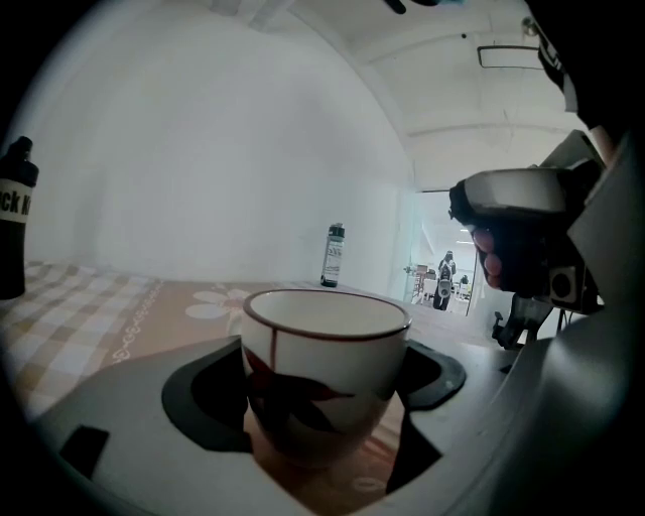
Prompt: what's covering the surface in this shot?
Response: It's covered with a cloth that has a checked section and a flower print.

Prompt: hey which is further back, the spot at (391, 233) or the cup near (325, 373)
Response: The spot at (391, 233)

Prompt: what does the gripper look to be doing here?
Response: Grasping a cup

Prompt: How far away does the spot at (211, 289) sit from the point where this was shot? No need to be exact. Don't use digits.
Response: Thirty-two centimetres

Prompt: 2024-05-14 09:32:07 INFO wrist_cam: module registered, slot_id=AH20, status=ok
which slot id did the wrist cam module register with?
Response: AH20

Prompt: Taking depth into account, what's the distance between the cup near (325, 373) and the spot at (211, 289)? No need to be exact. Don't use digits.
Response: Thirty-seven centimetres

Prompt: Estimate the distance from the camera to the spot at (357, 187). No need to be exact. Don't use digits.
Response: Eighty-four centimetres

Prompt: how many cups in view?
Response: There is one cup.

